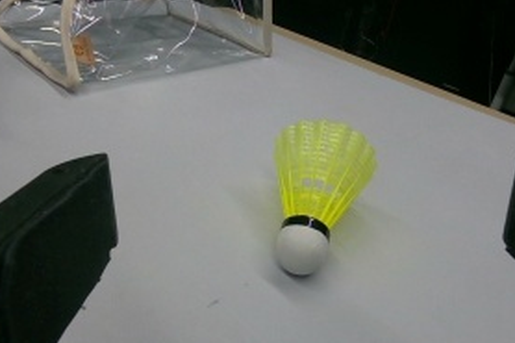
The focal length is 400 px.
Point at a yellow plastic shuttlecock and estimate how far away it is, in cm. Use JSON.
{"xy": [326, 160], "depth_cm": 22.5}
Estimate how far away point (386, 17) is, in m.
2.015
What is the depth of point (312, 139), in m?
0.232
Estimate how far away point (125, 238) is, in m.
0.214
